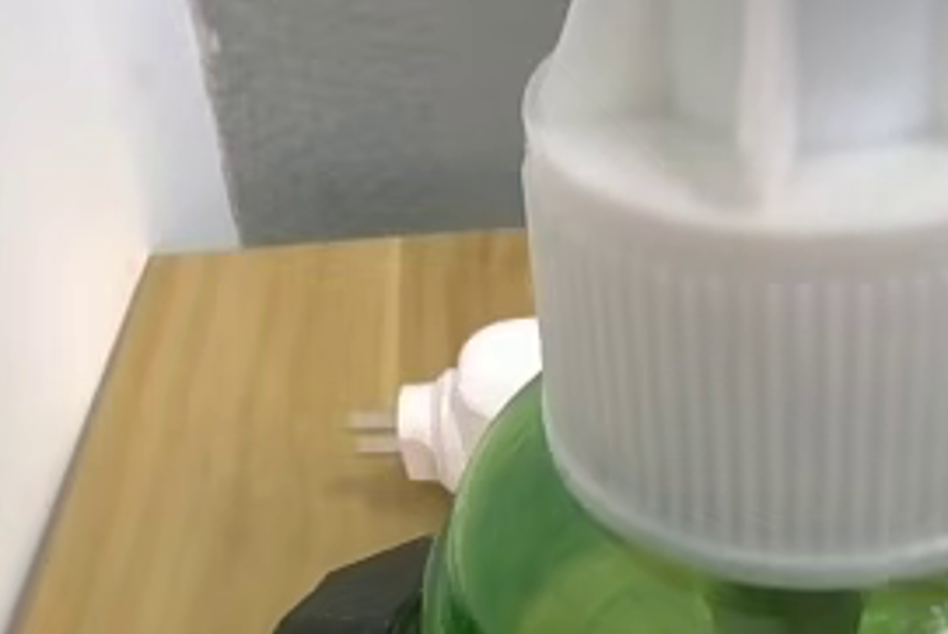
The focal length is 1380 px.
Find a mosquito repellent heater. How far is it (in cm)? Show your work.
Location: (463, 390)
Opposite edges: (407, 469), (511, 320)
Span in pixels = √((511 - 407)² + (469 - 320)²) = 182 px
Actual span ≈ 5.1 cm
Depth = focal length × actual span / span in pixels = 1380 × 5.1 / 182 = 38.7 cm
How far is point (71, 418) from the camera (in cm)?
43.3
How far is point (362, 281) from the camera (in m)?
0.495
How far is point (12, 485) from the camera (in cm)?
38.1
